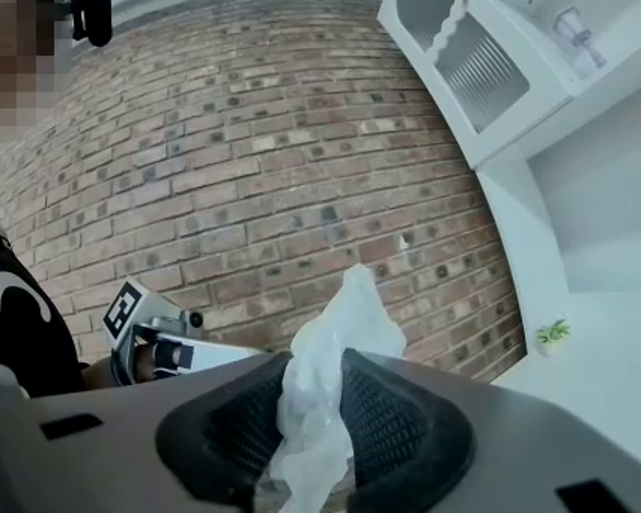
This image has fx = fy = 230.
Who's closer to the camera, pixel x=512, y=355 or pixel x=494, y=214?
=> Pixel x=494, y=214
Report the point-to-point distance between pixel x=512, y=355 and pixel x=339, y=268.
=> 643 millimeters
For pixel x=444, y=268 and pixel x=160, y=245, whose distance to the camera is larger?
=> Pixel x=444, y=268
Could you estimate how far pixel x=339, y=268 is from the camera?
=> 546 millimeters
How far would I have to move to get from pixel x=486, y=274 to pixel x=494, y=214 in a straight line?
=> 211 millimeters
